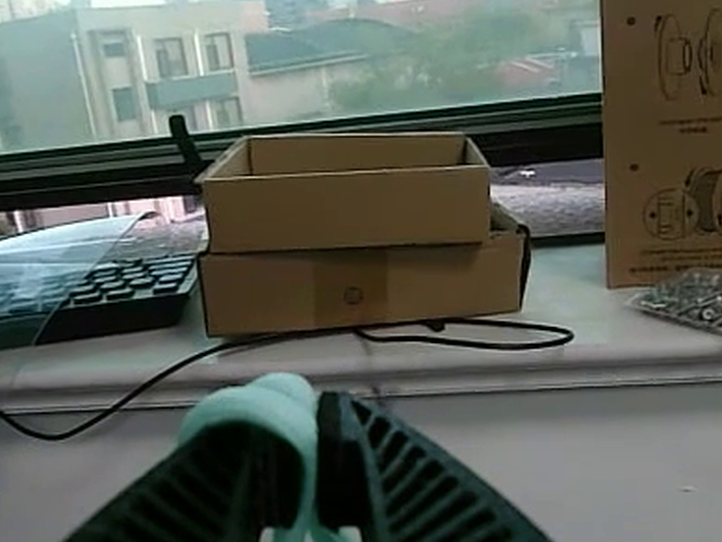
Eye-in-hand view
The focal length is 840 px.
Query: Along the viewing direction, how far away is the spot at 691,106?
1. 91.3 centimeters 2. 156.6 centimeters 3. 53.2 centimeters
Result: 3
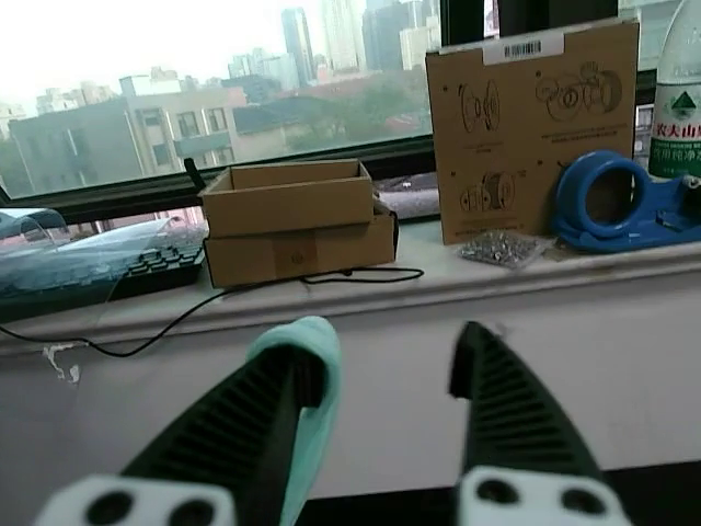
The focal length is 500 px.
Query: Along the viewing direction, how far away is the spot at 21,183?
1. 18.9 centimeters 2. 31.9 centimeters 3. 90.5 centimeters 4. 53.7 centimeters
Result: 3
